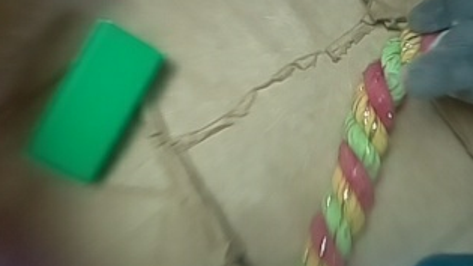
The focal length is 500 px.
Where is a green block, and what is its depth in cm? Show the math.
Position in the image: (92, 108)
Edges: (56, 171), (132, 36)
Size in the image = sqrt((132 - 56)^2 + (171 - 36)^2) = 155 px
Actual size: about 6.0 cm
Depth = focal length * actual size / size in the image = 500 * 6.0 / 155 = 19.4 cm
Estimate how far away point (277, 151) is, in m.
0.201
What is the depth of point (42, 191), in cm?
21.2
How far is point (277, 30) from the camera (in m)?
0.204
